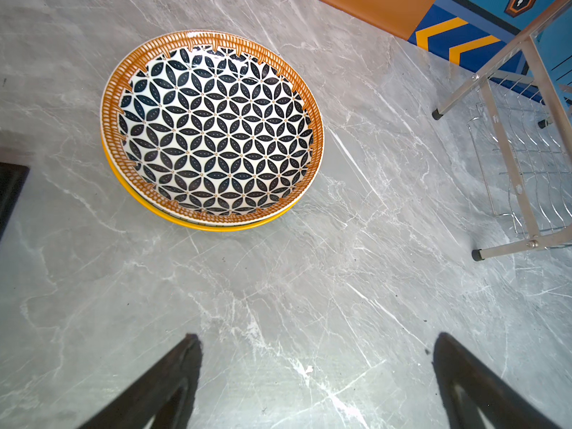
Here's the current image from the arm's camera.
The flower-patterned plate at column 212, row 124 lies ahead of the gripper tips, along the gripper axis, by 8.5 inches.
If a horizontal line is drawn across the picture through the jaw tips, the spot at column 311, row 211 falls above it.
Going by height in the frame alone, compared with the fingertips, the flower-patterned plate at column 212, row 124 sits higher.
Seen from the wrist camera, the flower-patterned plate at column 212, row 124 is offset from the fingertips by 4.7 inches to the left.
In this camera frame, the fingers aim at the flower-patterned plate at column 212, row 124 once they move up.
